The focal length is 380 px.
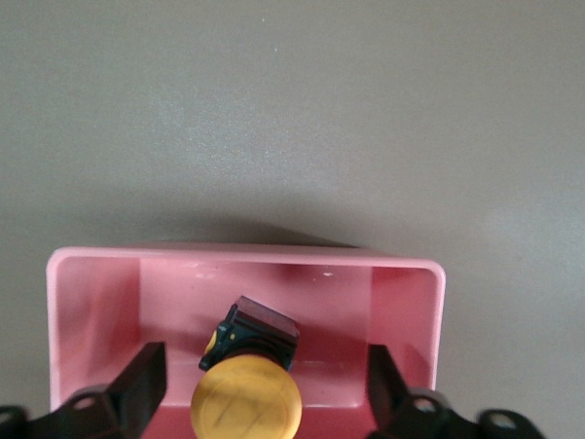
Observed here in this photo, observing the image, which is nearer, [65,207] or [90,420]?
[90,420]

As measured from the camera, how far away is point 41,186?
0.198m

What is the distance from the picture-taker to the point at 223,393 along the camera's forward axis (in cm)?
13.0

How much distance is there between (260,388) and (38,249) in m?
0.150

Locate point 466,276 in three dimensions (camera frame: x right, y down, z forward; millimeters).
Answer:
(101, 33, 216)

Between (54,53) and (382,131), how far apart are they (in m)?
0.176

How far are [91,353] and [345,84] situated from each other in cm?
17.7

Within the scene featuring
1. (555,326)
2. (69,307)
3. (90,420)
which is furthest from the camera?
(555,326)

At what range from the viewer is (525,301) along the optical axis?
0.719ft

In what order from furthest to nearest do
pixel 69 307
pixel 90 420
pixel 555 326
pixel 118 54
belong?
pixel 555 326 > pixel 118 54 > pixel 69 307 > pixel 90 420

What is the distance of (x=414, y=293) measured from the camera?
0.166 meters

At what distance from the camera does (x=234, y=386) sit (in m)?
0.131

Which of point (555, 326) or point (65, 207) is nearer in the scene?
point (65, 207)

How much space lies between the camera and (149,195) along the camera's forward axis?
0.202 meters

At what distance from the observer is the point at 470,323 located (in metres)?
0.219

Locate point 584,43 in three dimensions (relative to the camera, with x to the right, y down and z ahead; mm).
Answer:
(163, -99, 208)

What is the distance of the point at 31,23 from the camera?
7.53 inches

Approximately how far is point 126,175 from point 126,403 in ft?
0.401

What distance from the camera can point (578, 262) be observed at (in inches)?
8.62

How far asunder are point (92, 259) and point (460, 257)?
188 mm

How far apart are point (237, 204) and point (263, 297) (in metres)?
0.053

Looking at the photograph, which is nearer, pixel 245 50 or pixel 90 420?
pixel 90 420

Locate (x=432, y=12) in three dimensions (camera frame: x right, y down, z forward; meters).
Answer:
(0.076, -0.112, 0.202)
